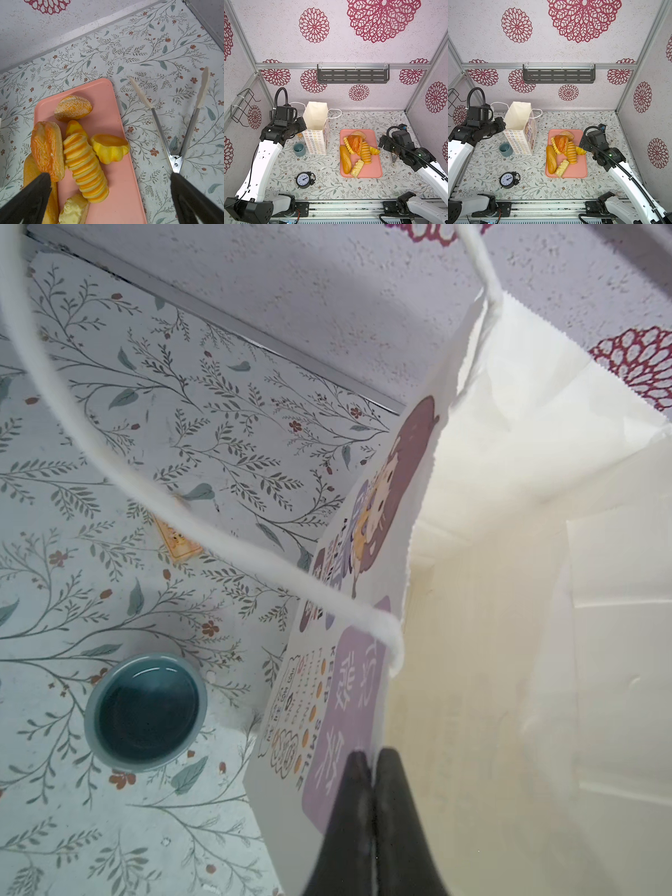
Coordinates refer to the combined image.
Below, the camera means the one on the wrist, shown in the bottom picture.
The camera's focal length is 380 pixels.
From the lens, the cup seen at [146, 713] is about 13.5 inches away.
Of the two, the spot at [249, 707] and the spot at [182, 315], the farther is the spot at [182, 315].
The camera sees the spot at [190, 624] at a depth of 14.9 inches.
